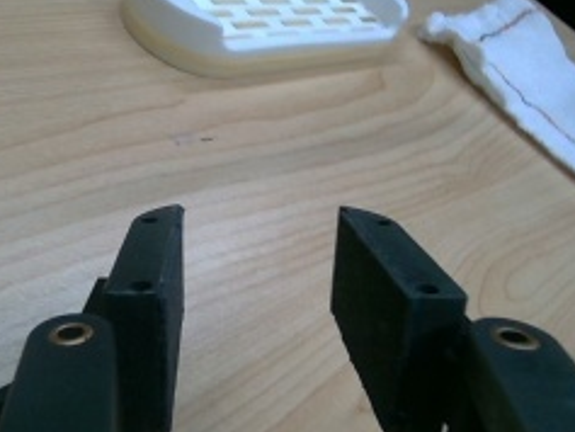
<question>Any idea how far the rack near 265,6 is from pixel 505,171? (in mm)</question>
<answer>150 mm</answer>
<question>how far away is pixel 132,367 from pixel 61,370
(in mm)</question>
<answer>16 mm</answer>
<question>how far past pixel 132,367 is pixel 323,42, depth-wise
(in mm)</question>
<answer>186 mm</answer>
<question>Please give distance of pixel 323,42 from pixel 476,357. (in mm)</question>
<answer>214 mm</answer>
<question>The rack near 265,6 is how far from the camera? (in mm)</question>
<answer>263 mm</answer>
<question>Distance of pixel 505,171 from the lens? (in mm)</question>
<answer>293 mm</answer>
